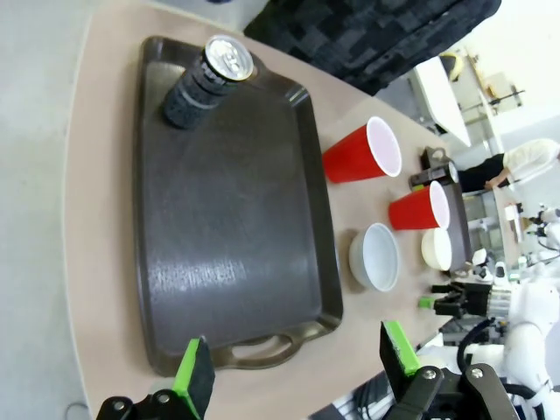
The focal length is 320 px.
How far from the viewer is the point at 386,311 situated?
0.555 metres

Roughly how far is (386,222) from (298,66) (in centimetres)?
34.5

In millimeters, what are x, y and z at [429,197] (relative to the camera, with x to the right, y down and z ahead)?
(271, -34, 506)

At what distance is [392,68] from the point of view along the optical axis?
24.76 inches

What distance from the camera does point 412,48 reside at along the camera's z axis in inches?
22.42

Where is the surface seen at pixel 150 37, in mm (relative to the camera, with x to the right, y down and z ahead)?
(-151, -222, 330)

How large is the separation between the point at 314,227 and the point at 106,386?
34.8 cm

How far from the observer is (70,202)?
265 mm

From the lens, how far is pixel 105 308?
0.894 ft

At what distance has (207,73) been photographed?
10.76 inches

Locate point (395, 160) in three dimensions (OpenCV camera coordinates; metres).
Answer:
(0.191, -0.088, 0.467)

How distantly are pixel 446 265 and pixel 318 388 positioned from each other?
48.4 cm

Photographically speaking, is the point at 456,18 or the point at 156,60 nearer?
the point at 156,60

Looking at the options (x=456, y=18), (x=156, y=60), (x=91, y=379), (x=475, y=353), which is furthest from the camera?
(x=475, y=353)

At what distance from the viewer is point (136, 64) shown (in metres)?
0.337

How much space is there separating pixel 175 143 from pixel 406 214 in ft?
1.405

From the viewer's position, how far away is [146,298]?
0.296 m

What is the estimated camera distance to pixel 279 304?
40.9cm

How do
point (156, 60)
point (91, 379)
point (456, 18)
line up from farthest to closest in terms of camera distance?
point (456, 18) → point (156, 60) → point (91, 379)

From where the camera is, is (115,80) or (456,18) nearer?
(115,80)

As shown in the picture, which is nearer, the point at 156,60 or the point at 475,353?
the point at 156,60

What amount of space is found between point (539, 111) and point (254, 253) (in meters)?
4.434

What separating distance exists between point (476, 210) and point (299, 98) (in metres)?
2.766
